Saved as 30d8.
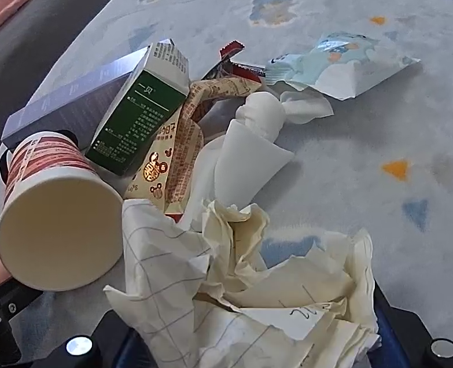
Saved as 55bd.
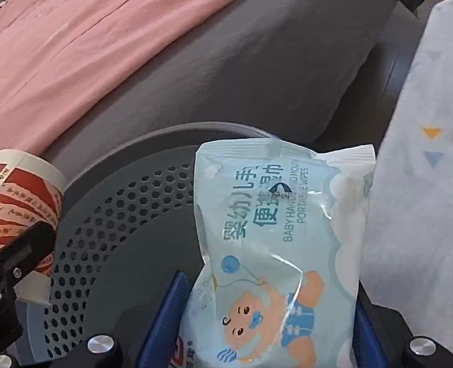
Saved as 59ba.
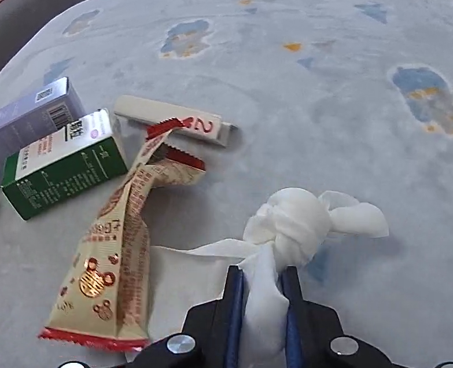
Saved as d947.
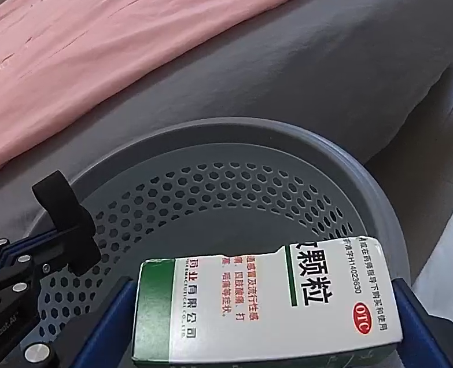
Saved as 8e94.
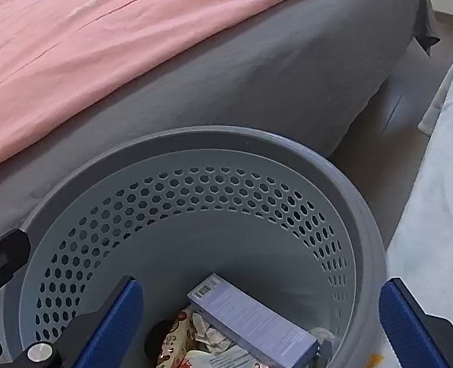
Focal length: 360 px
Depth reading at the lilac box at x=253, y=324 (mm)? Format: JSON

{"result_mm": 343}

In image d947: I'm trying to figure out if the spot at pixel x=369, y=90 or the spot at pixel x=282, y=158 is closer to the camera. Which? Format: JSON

{"result": "spot at pixel x=282, y=158"}

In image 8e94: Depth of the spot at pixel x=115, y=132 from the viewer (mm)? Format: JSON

{"result_mm": 332}

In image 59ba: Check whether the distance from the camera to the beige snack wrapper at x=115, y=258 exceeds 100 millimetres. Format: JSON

{"result": true}

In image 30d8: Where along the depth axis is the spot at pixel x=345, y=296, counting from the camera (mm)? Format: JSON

{"result_mm": 100}

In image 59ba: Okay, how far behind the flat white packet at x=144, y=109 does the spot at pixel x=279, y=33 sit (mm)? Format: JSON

{"result_mm": 80}

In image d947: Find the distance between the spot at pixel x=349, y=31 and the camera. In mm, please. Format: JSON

{"result_mm": 412}

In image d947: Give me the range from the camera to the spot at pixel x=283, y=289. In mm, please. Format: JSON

{"result_mm": 101}

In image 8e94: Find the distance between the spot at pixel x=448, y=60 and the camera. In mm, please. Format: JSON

{"result_mm": 1280}

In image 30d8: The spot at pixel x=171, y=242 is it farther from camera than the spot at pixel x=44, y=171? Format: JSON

{"result": false}

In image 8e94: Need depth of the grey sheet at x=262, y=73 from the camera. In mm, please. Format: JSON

{"result_mm": 429}

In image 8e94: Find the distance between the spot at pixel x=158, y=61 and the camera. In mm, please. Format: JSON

{"result_mm": 373}

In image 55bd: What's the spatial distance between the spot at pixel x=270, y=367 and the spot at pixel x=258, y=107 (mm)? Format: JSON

{"result_mm": 433}

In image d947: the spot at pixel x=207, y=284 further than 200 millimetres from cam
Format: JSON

{"result": false}

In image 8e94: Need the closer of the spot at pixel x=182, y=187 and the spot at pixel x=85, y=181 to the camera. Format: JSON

{"result": "spot at pixel x=85, y=181"}

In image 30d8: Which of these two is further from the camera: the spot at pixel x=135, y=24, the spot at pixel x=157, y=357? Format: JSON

{"result": "spot at pixel x=135, y=24"}

